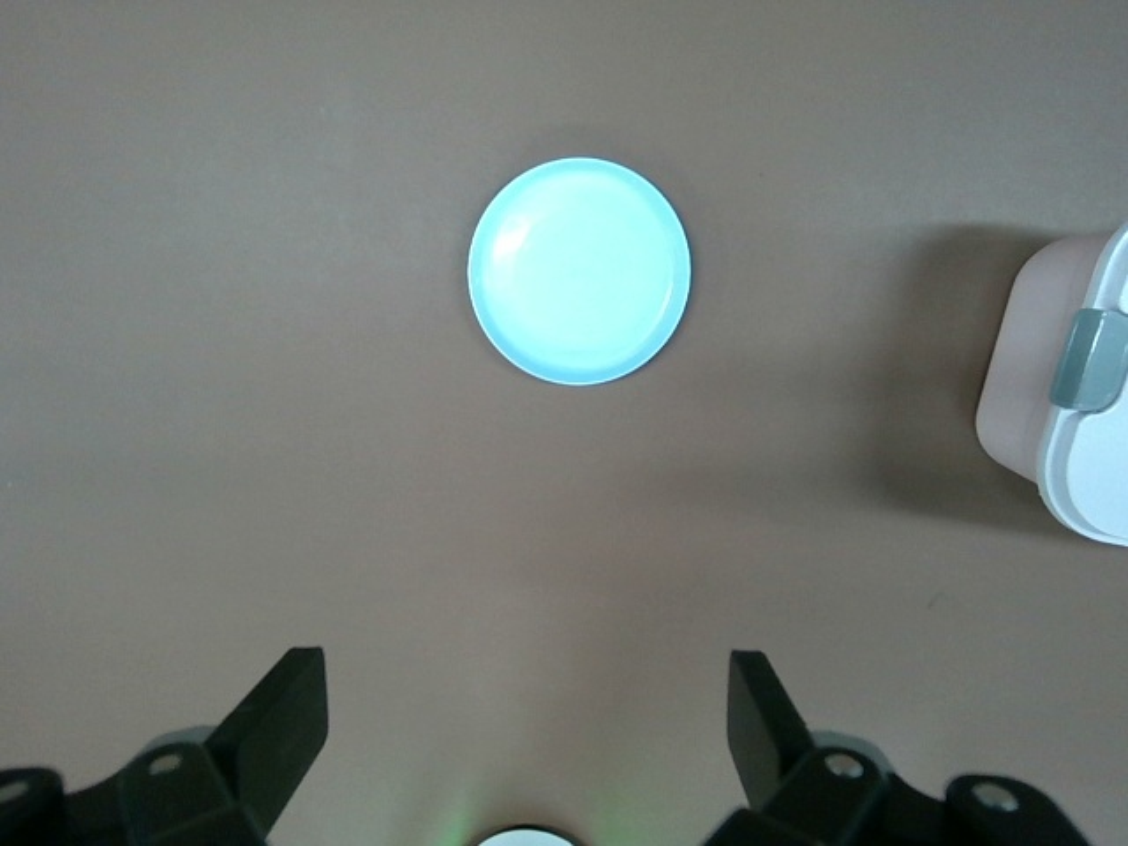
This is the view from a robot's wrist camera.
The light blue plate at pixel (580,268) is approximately 184 mm in width.
